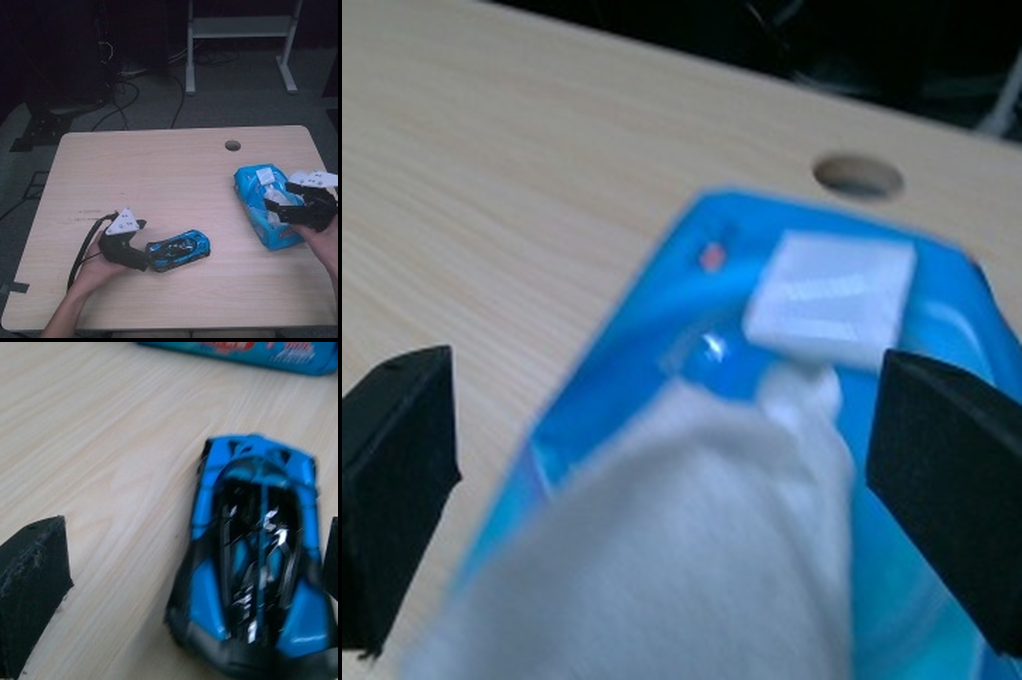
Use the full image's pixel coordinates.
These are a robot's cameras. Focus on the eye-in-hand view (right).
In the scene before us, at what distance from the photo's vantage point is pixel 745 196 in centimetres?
21.8

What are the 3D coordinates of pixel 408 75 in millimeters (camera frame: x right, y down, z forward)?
(-199, -194, 427)

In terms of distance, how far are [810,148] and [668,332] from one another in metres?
0.238

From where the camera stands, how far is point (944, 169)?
36.5cm

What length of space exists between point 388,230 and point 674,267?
0.184 m

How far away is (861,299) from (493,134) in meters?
0.283

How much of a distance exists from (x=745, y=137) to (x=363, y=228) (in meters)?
0.227

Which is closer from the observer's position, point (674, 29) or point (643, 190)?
point (643, 190)

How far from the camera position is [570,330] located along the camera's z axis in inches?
10.28

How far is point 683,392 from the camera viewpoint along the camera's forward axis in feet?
0.529

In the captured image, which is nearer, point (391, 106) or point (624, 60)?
point (391, 106)

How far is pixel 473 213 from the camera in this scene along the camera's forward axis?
31.4 centimetres

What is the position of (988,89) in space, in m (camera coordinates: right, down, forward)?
(0.885, -0.731, 1.912)

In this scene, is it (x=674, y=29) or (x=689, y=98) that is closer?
(x=689, y=98)

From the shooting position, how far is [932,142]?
38.4 centimetres

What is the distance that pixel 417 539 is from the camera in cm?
8.1

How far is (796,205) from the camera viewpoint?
21.0cm
